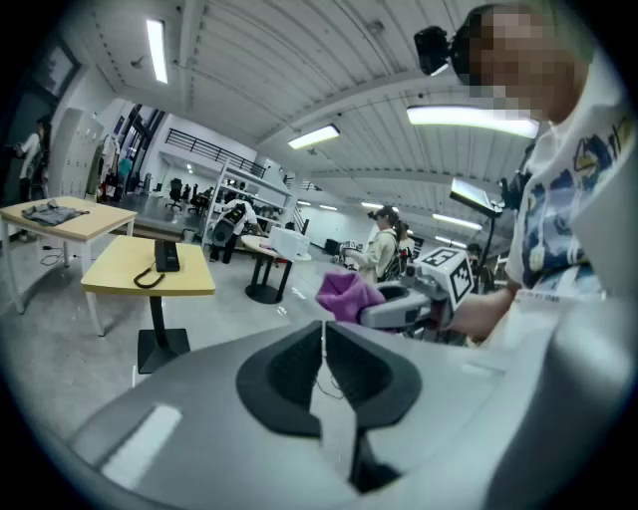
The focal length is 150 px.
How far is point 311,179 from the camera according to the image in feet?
14.455

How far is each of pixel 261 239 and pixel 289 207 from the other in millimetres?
2379

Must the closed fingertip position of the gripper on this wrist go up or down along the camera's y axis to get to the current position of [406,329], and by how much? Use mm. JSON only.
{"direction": "down", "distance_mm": 60}

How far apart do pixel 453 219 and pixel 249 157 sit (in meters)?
9.392

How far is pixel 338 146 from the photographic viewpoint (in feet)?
8.415

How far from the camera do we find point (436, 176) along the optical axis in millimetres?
2094

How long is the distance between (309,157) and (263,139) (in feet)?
3.864

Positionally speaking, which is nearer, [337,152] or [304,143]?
[304,143]

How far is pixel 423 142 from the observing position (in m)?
1.587

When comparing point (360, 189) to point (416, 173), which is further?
point (360, 189)

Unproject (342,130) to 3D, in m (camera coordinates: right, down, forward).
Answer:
(0.362, -1.929, 2.046)

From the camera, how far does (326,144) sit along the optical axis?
2615 millimetres

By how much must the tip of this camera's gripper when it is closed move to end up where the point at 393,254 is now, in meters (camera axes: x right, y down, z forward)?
(0.635, -0.014, 1.134)

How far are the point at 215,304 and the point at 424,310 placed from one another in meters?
1.862

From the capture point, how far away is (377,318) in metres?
0.169

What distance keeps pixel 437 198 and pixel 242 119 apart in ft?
14.844

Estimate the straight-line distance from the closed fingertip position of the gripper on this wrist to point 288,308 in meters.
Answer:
2.026

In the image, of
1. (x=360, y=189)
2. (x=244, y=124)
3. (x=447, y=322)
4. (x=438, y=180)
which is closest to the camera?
(x=447, y=322)

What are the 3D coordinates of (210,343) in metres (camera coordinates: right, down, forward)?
(-0.881, 0.755, 0.942)

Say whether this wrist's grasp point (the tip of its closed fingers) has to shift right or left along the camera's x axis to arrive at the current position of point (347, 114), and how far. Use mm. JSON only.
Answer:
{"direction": "right", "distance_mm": 369}

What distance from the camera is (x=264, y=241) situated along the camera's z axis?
1.877 meters

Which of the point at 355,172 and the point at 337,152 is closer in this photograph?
the point at 337,152

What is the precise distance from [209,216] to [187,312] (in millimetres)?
2131

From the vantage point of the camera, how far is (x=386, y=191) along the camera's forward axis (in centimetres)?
373.8

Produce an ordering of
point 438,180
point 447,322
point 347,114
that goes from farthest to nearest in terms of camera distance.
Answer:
point 438,180, point 347,114, point 447,322

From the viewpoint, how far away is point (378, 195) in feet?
13.867

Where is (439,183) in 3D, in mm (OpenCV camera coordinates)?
(2099, -1171, 2117)
